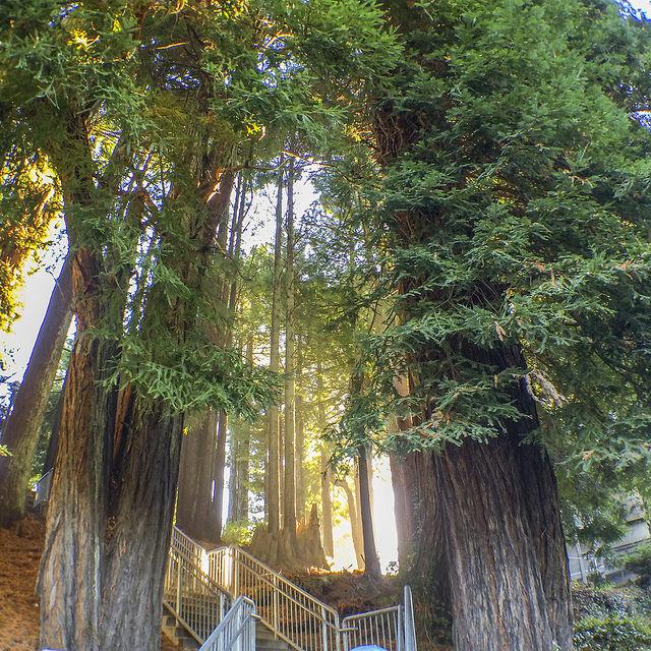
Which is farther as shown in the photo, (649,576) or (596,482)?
(649,576)

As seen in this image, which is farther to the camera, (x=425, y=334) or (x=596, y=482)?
(x=596, y=482)

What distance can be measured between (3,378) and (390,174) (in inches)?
318

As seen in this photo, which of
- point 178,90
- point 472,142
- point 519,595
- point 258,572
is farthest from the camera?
point 258,572

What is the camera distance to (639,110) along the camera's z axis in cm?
679

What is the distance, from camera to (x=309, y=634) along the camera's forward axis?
26.7 feet

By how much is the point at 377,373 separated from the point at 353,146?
132 inches

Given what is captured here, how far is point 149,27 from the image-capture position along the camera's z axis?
600cm

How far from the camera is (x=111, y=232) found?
5066 millimetres

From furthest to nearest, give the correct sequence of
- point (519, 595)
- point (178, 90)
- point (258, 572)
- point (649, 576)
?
point (649, 576) → point (258, 572) → point (178, 90) → point (519, 595)

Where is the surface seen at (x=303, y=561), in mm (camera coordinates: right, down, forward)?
(-509, 5510, 12023)

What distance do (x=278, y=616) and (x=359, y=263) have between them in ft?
20.0

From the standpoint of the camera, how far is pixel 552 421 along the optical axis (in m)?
5.66

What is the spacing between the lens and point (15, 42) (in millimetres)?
4332

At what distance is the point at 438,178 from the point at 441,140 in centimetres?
94

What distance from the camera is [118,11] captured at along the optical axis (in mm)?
5109

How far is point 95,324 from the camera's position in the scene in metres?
5.73

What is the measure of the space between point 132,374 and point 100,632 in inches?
98.9

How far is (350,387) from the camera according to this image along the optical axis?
9.90m

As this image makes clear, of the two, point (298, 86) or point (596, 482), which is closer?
point (298, 86)

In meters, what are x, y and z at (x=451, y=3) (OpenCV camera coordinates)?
(1.53, -3.91, 6.27)

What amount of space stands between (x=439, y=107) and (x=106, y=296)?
4.59 m

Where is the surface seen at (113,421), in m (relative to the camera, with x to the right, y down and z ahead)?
(-2.40, 1.09, 5.84)
